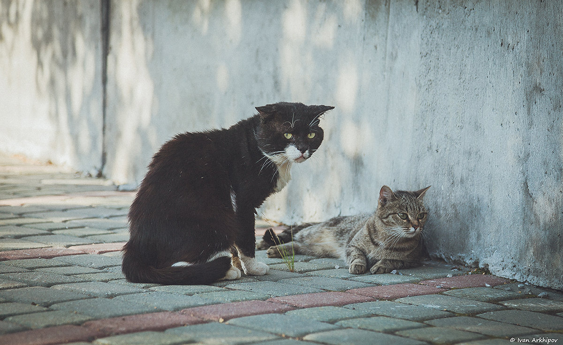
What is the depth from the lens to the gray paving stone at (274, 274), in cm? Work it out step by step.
Edge pixels: (250, 276), (306, 275)
Real size across the view ≈ 38.6 cm
Apparent size = √((306 - 250)² + (276 - 275)²) = 56 px
Focal length ≈ 580 px
Distance = focal length × real size / apparent size = 580 × 38.6 / 56 = 399.8 cm
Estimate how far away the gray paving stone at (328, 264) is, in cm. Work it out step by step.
Edge pixels: (309, 262), (345, 262)
Real size across the view ≈ 29.1 cm
Apparent size = 345 - 309 = 36 px
Distance = focal length × real size / apparent size = 580 × 29.1 / 36 = 468.8 cm
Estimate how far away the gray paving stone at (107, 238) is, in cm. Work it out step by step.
Edge pixels: (87, 238), (128, 235)
Real size across the view ≈ 35.9 cm
Apparent size = √((128 - 87)² + (238 - 235)²) = 41 px
Distance = focal length × real size / apparent size = 580 × 35.9 / 41 = 507.9 cm
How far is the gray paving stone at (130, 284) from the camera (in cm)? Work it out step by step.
Edge pixels: (107, 282), (158, 285)
Real size across the view ≈ 30.7 cm
Apparent size = √((158 - 107)² + (285 - 282)²) = 51 px
Distance = focal length × real size / apparent size = 580 × 30.7 / 51 = 349.1 cm
